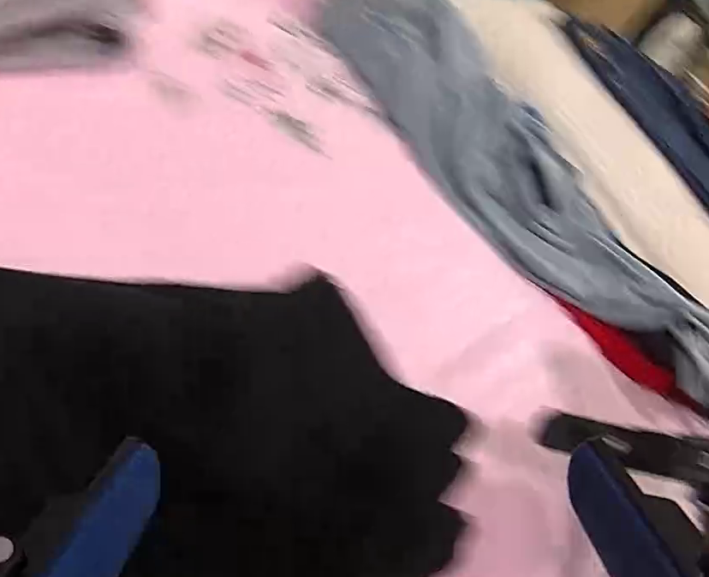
Camera-to-point at (564, 319) range? A rough figure will do.
=> around 475 millimeters
How far from the camera would you say the point at (455, 396) is? A rough figure will do.
=> around 350 millimeters
how far apart the point at (564, 319) and the point at (530, 445)
A rough figure will do.
=> around 165 millimeters
Depth reading at the point at (530, 445)? A rough figure will do.
=> around 354 millimeters
How far apart are the point at (672, 427) and the point at (122, 381) in real space, point to point? A rough figure will do.
=> around 501 millimeters
What distance separates the point at (268, 555) from the camera? A rough figure will do.
=> around 220 millimeters
